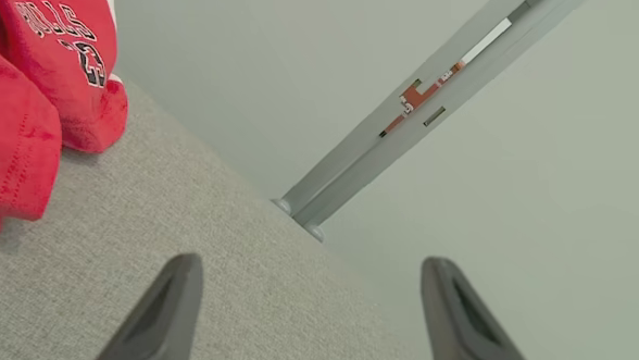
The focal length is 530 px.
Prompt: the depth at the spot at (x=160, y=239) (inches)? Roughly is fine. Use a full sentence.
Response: The camera sees the spot at (x=160, y=239) at a depth of 12 inches.

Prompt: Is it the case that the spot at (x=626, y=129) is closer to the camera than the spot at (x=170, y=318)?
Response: no

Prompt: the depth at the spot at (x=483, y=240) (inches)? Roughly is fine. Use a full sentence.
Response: Seen from the camera, the spot at (x=483, y=240) lies at a depth of 32 inches.

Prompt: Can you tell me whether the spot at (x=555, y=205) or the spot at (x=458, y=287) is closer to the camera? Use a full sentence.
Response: In the depth comparison of the spot at (x=555, y=205) and the spot at (x=458, y=287), the closer one is the spot at (x=458, y=287).

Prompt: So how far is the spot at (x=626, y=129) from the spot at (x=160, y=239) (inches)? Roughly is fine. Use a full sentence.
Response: The segment joining the spot at (x=626, y=129) and the spot at (x=160, y=239) has a length of 27 inches.

